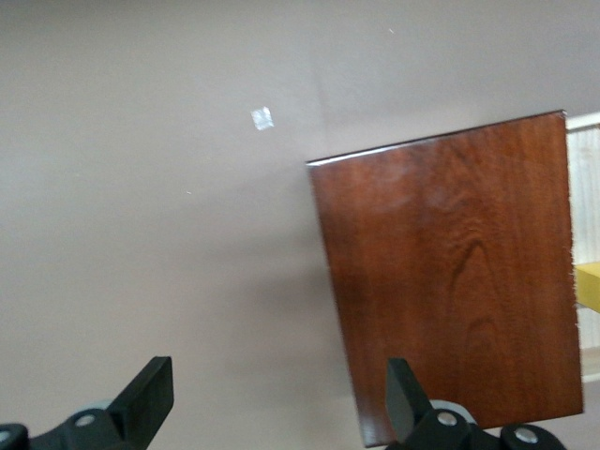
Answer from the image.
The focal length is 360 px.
Question: how far do I still have to push forward to be even with the small white scrap at [261, 116]
(Unit: inches)
Answer: Roughly 15.7 inches

Question: Give the horizontal offset in the image from the fingertips to the small white scrap at [261, 116]. (Unit: inches)
Answer: Left 2.1 inches

Question: How far is the small white scrap at [261, 116] from the tool's pointing line, up or down, in the wrist camera image, in inches?
Answer: Up 7.7 inches

